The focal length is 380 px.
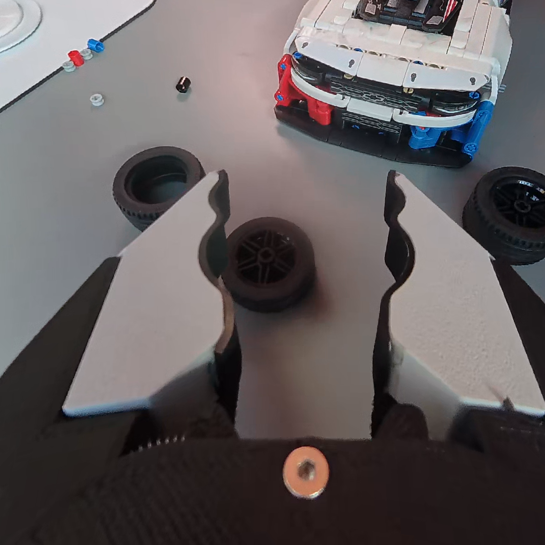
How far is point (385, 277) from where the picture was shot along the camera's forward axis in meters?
0.177

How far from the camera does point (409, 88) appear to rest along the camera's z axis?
17.2cm

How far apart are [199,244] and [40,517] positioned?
0.056m

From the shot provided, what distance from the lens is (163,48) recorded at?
0.264 metres

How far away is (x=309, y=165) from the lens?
8.20 inches

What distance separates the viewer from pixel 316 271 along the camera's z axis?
18.2cm

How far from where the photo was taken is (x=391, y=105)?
0.181m

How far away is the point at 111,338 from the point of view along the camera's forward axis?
0.258 ft

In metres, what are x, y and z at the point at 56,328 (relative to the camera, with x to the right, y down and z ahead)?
(-0.041, 0.010, 0.081)

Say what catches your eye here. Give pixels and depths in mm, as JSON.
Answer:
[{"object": "black pin", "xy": [182, 84], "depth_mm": 236}, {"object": "bare tyre", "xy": [154, 189], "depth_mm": 206}, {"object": "black wheel", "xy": [270, 262], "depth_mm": 170}]

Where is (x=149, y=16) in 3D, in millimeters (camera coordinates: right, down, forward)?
(-95, -203, 283)

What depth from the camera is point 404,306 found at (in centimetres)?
7.9

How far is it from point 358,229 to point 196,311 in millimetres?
126
